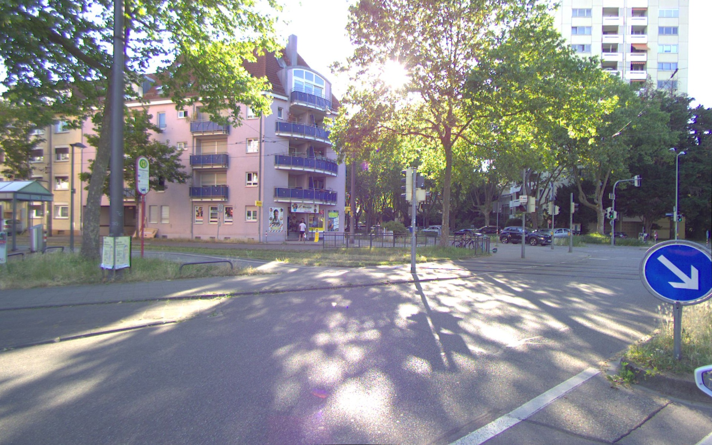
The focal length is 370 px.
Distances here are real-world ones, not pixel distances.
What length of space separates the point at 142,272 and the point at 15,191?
36.4 ft

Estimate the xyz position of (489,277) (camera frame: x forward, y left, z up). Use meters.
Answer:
(11.16, -4.00, -1.53)

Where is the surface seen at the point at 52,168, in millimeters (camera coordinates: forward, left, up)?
(36880, 30924, 5520)

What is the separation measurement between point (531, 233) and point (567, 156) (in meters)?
12.3

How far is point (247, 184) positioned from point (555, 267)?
2445cm

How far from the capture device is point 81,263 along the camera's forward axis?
1100cm

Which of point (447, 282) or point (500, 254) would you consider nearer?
point (447, 282)

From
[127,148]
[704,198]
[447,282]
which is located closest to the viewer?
[447,282]

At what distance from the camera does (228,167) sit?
1236 inches

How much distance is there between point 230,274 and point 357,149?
14677mm

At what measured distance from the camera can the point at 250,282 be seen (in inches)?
375

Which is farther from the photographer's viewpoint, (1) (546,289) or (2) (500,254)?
(2) (500,254)

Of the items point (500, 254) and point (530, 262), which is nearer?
point (530, 262)

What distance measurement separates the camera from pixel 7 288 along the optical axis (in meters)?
8.46

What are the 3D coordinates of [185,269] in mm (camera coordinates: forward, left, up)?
(11181, 5310, -1290)

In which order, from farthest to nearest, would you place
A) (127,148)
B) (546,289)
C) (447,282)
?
(127,148)
(447,282)
(546,289)

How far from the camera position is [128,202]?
114 feet

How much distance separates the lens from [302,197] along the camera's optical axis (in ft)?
106

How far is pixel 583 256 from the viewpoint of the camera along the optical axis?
18311 millimetres

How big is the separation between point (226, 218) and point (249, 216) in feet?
7.78

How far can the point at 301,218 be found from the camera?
107 feet

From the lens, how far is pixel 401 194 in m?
12.7

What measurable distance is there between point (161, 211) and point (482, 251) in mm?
28453
